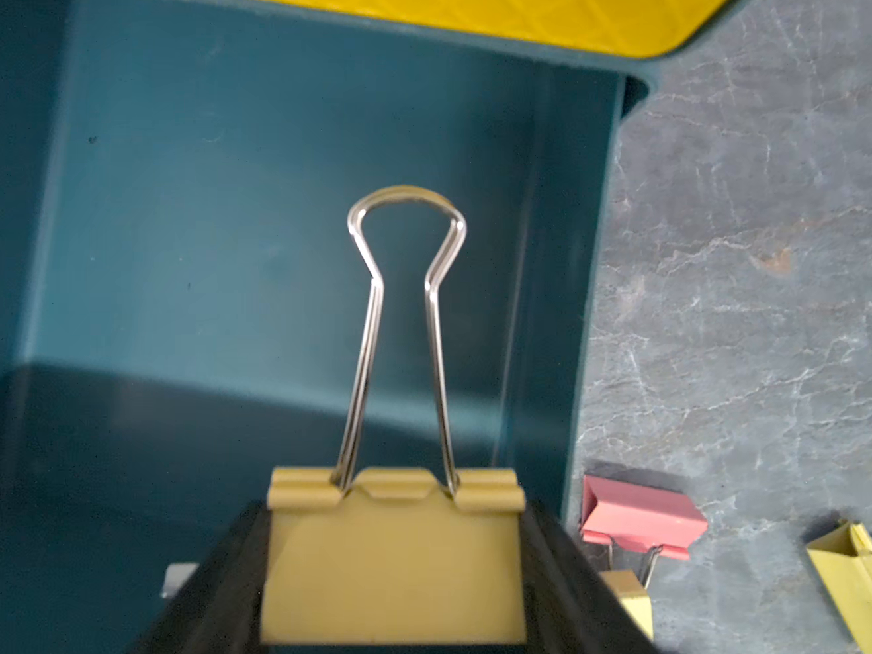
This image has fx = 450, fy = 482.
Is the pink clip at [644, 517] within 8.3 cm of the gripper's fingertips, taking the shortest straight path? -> No
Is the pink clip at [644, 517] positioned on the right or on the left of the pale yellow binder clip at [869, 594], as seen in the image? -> left
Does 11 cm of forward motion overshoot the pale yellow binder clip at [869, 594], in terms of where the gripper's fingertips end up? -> Yes
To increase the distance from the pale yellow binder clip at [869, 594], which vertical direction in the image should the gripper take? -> up
